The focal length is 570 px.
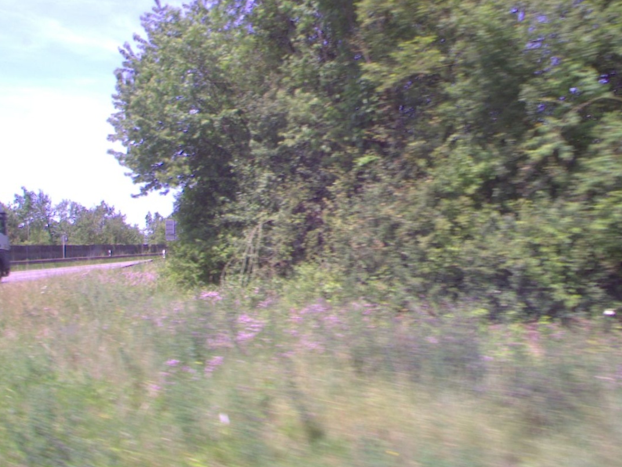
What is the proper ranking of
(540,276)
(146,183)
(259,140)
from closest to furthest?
(540,276) → (146,183) → (259,140)

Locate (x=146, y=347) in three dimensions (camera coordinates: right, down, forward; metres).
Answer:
(-1.80, 1.21, 6.42)

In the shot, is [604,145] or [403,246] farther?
[403,246]

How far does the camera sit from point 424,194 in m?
10.3

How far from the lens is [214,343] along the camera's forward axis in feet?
20.5

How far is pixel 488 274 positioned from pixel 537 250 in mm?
1003

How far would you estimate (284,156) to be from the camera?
18529 mm

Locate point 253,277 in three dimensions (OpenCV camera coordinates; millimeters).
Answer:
(-1366, 1021, 13985)

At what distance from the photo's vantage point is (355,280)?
1252 centimetres

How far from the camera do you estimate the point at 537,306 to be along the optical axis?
8687 mm

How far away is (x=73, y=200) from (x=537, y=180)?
64.2 meters

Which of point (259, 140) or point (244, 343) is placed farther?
point (259, 140)

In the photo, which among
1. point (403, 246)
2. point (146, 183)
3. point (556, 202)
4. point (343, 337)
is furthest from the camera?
point (146, 183)

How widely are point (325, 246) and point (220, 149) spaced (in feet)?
21.9

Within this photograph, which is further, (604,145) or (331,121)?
(331,121)

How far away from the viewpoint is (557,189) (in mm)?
9853

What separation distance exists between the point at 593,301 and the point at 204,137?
12.7 m

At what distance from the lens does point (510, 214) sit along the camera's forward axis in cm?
955

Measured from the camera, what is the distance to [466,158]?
9799 mm

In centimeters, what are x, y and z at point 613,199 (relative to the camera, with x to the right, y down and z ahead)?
(446, -49, 809)

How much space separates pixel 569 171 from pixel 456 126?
2.19 m

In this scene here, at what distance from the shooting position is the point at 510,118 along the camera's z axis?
9478mm

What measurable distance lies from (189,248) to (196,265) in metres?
1.95
